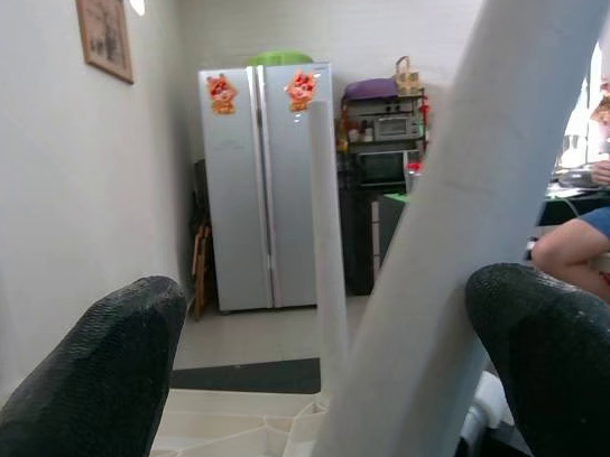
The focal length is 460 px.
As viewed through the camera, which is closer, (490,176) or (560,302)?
(560,302)

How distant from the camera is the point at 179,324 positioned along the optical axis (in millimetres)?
95

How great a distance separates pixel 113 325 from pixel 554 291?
73 mm

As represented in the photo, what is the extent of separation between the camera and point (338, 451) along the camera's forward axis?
0.095 metres

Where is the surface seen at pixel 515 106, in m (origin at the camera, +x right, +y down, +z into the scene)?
(0.046, -0.027, 0.101)

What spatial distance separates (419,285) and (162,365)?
5.6 centimetres

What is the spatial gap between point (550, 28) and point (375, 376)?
0.086 m

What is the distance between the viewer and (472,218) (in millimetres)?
100

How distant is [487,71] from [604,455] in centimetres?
8.0

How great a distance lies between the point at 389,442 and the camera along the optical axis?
0.094 m

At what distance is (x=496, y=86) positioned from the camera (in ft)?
0.339

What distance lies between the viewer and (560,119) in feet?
0.340

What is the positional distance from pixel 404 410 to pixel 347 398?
12 millimetres

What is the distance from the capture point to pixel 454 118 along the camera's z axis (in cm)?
10.9

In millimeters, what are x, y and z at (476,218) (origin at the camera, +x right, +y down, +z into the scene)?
(37, -2, 100)

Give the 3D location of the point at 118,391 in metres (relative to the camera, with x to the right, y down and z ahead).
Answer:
(-0.028, 0.025, 0.068)

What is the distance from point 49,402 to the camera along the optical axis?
0.198ft

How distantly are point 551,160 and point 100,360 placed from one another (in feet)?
0.329

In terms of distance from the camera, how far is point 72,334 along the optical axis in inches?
2.84

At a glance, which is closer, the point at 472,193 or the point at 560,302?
the point at 560,302
